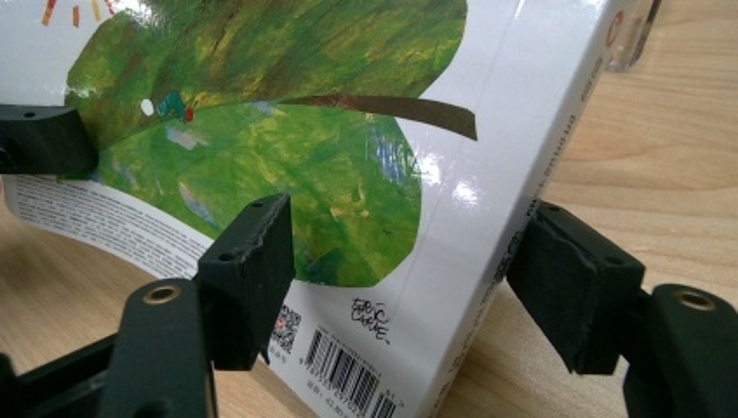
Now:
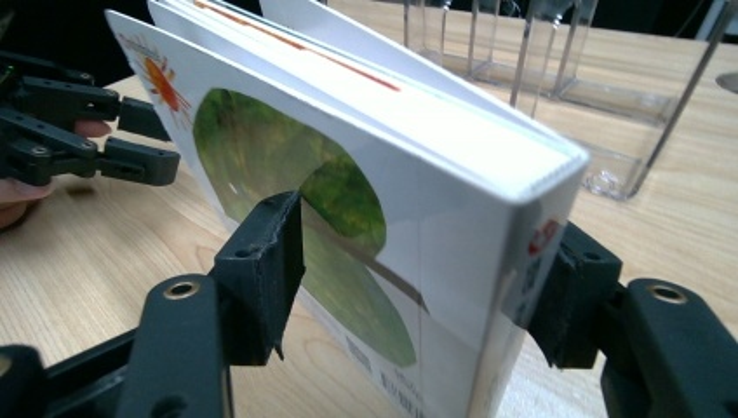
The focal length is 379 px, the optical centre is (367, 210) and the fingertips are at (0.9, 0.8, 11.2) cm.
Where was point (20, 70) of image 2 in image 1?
out of view
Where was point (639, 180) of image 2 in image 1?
[640, 42]
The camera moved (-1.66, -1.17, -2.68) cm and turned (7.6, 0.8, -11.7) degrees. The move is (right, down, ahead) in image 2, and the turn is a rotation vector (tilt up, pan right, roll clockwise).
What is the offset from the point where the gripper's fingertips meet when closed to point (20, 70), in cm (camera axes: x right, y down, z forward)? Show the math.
In image 1: out of view, so can't triangulate
Depth by eye ≈ 23.0 cm
Right of the camera ≈ -21.3 cm
Down from the camera ≈ -8.5 cm
From the fingertips = (right, down, depth) − fingertips = (-21.3, -8.5, 23.0) − (0.9, 0.8, 11.2) = (-22.2, -9.3, 11.8) cm
Between the fingers? no
